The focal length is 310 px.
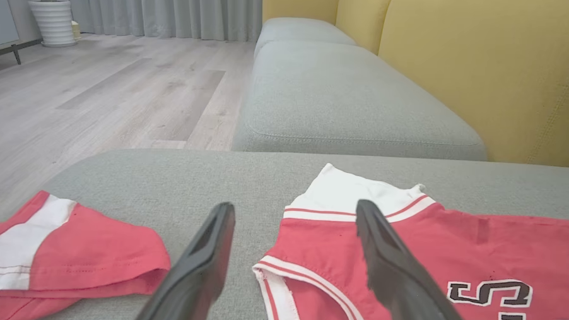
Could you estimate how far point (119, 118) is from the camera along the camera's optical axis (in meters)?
1.500

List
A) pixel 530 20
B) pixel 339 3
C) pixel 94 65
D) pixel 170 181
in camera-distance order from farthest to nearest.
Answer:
pixel 339 3
pixel 94 65
pixel 530 20
pixel 170 181

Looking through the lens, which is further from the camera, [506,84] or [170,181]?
[506,84]

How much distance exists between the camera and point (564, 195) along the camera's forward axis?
39.5 cm

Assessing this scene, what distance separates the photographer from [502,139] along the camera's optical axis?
68.3cm

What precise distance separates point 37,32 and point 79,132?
2.258 m

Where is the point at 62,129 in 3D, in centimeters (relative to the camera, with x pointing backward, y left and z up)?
(-136.2, 96.8, 13.5)

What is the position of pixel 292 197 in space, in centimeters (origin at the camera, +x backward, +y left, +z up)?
(-35.8, -0.9, -4.4)

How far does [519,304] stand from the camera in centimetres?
22.9

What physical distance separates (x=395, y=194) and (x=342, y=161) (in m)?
0.124

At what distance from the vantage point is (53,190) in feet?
1.243

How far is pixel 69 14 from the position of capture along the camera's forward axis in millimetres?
2883

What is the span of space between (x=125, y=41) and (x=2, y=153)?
2.478m

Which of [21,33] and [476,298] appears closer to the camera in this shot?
[476,298]

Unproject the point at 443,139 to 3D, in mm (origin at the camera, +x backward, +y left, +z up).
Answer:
(-651, -340, 44)

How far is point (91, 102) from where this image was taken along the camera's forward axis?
1.669 m

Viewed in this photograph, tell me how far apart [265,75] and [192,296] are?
3.055ft

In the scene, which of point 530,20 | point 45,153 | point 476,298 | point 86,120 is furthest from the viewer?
point 86,120

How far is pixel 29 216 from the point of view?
29.6cm

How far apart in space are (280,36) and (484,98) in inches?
46.03

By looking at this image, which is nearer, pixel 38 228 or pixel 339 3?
pixel 38 228

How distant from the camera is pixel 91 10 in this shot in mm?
3471

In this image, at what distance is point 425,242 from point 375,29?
157.7 centimetres
